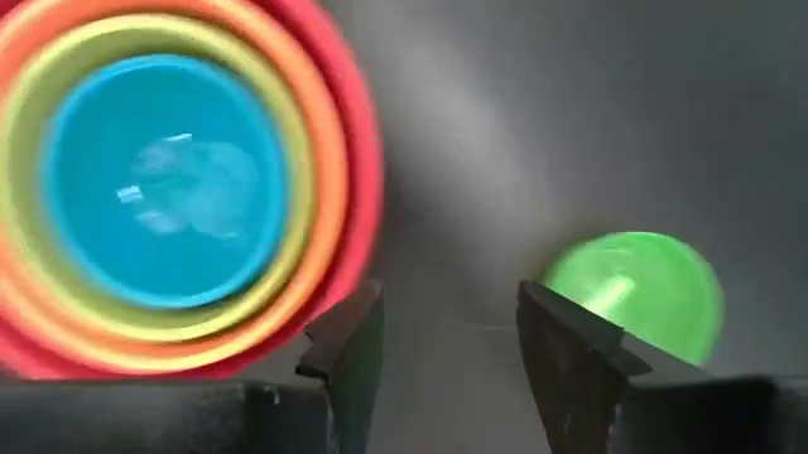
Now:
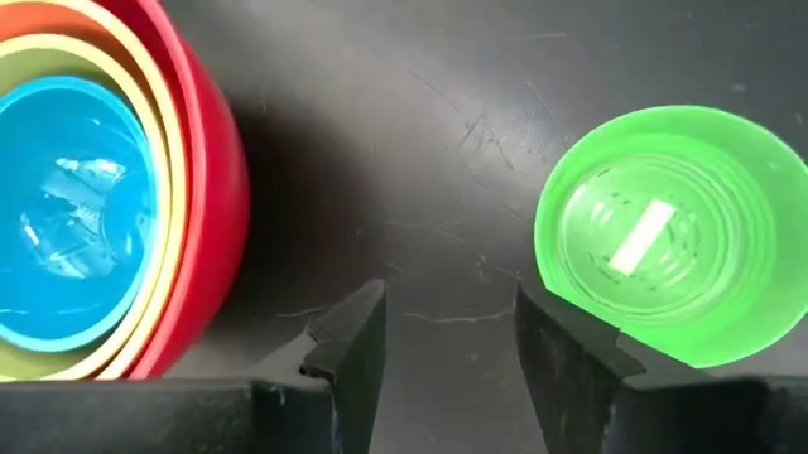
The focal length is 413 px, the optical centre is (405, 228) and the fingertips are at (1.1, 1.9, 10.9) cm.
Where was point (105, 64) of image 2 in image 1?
[232, 51]
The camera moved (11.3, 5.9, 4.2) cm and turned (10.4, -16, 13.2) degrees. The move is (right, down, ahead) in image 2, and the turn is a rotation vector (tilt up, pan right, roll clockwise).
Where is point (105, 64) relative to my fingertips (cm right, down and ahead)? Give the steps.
Match in image 1: (232, 51)
Lens distortion: small
With the camera's turn undone = (232, 51) rotated by (-10.4, 16, -13.2) degrees = (338, 170)
Shift in x = 338 - 105 = 233 px
Pixels from centre = 338 - 405 = -67 px
Depth = (focal length * move right - pixels from centre * move ahead) / shift = (413 * 11.3 - (-67) * 4.2) / 233 = (4666.9 - (-281.4)) / 233 = 4948.3 / 233 = 21.2 cm
Right of the camera ≈ -15.7 cm
Down from the camera ≈ -8.6 cm
From the fingertips = (right, down, depth) - fingertips = (-15.7, -8.6, 21.2) - (1.1, 1.9, 10.9) = (-16.8, -10.5, 10.3) cm
Would the fingertips close on that exact spot? no
